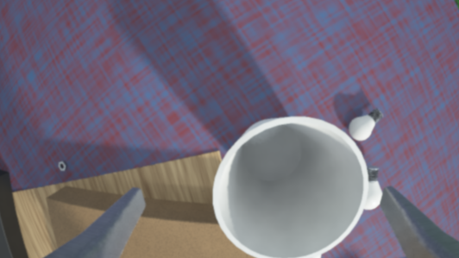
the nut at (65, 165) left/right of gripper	Left.
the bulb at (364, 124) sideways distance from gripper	0.09 m to the right.
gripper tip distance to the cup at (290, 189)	0.13 m.
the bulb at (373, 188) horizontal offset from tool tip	0.11 m to the right.
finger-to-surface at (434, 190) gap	0.28 m.
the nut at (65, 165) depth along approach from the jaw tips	0.11 m.
